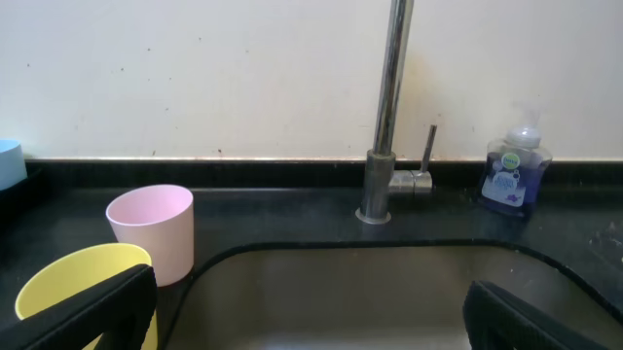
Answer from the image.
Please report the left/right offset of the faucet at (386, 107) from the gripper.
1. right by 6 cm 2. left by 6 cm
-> 1
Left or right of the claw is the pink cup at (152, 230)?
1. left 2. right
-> 1
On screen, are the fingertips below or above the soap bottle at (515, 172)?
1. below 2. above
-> 1
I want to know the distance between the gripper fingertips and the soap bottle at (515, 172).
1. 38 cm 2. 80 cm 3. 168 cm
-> 1
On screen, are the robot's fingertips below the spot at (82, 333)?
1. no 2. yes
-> 1
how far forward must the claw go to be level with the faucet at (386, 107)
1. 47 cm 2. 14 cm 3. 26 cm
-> 3
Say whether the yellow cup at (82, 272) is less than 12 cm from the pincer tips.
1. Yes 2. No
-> 2
